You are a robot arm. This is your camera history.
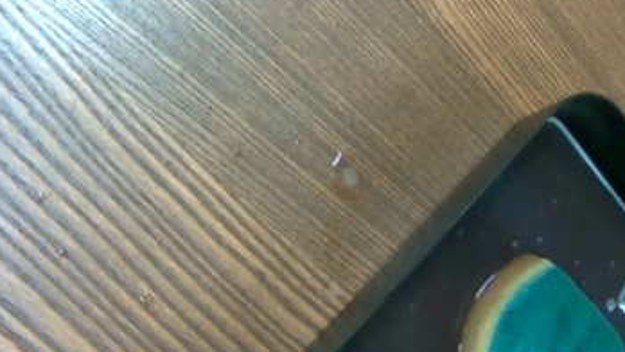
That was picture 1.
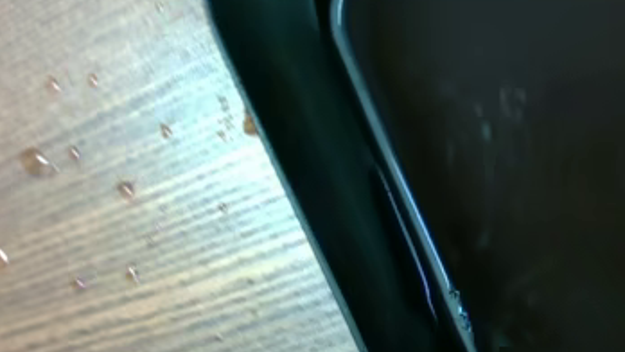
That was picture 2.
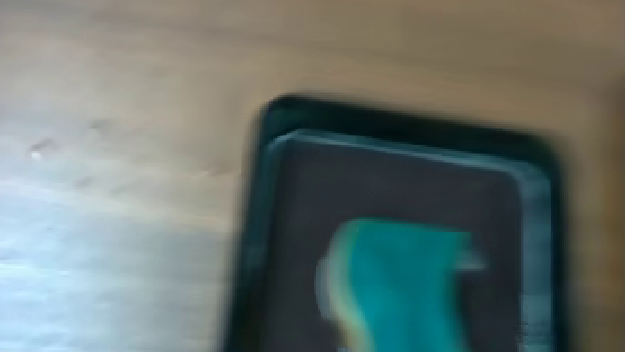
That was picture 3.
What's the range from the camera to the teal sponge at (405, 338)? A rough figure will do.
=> 294mm
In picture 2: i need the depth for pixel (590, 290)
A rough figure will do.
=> 115mm
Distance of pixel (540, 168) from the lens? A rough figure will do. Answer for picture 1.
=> 279mm
